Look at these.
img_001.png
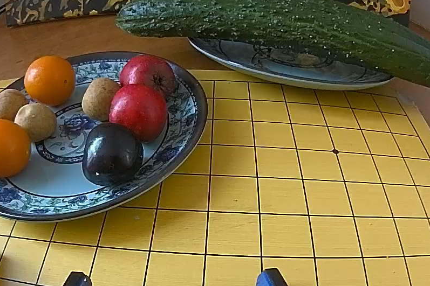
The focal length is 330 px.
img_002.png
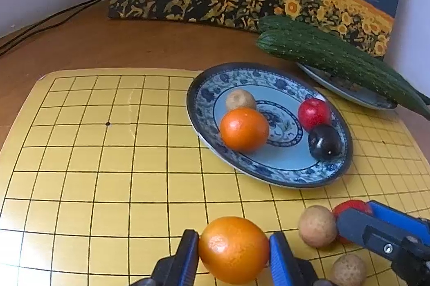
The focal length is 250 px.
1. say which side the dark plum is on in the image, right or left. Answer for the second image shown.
right
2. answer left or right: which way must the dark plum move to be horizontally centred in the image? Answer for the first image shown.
right
